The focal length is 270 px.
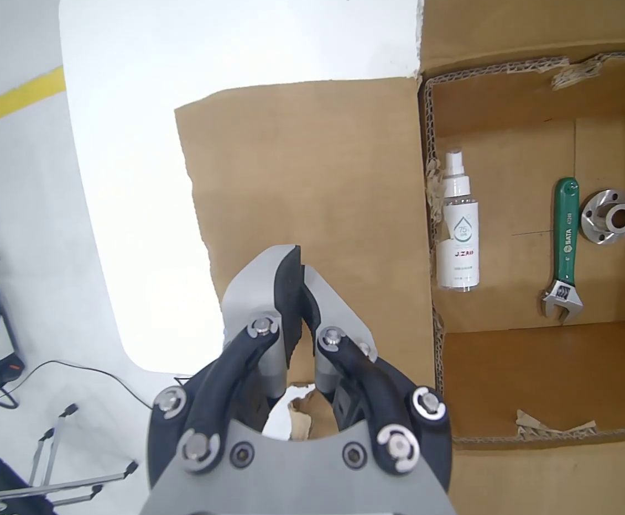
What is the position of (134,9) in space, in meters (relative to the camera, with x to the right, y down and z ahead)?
(-0.222, -0.312, 0.307)

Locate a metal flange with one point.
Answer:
(609, 216)

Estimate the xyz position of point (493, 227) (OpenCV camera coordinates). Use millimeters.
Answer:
(196, -32, 290)

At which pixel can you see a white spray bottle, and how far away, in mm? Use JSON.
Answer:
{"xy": [457, 224], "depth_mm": 256}

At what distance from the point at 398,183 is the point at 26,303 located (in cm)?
193.5

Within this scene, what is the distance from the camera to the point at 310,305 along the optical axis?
109 mm

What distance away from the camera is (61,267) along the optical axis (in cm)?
116.5

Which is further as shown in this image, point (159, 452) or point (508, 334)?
point (508, 334)

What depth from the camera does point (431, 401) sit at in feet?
0.234

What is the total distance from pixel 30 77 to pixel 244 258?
5.513ft

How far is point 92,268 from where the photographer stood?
1.136 meters

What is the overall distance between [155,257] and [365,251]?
33.3cm

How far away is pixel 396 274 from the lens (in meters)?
0.159

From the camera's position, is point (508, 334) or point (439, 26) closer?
point (439, 26)

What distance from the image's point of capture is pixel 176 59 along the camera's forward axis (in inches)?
12.28

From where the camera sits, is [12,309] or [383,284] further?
[12,309]

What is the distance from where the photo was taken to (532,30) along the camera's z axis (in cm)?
11.7

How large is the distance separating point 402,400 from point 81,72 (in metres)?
0.522

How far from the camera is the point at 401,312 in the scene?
0.160 m

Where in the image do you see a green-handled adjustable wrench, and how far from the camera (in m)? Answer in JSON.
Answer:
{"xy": [565, 240], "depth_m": 0.270}
